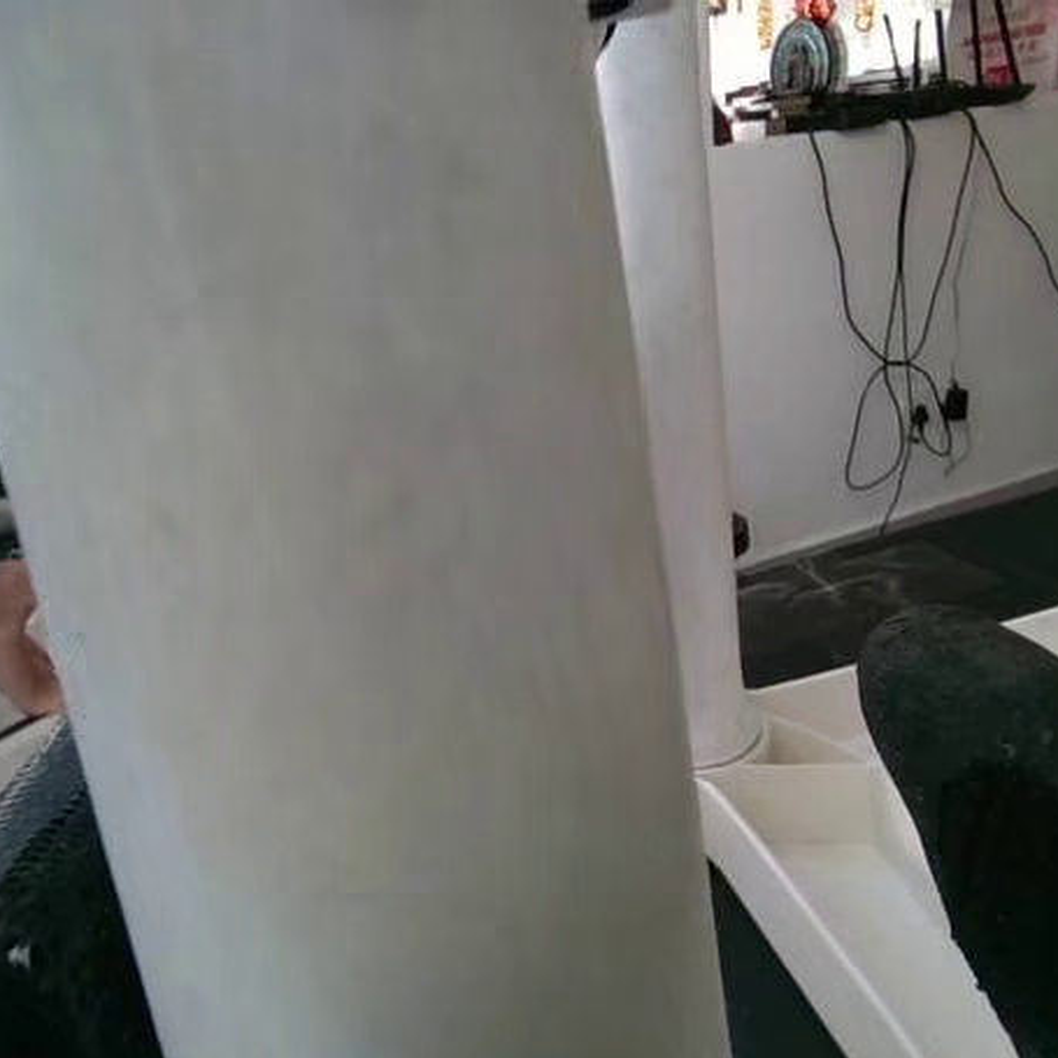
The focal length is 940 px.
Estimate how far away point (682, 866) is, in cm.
6.5
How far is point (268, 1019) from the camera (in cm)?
5.9
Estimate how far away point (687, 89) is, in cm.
29.2
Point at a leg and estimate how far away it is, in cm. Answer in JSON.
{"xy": [336, 580], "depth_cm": 5.4}
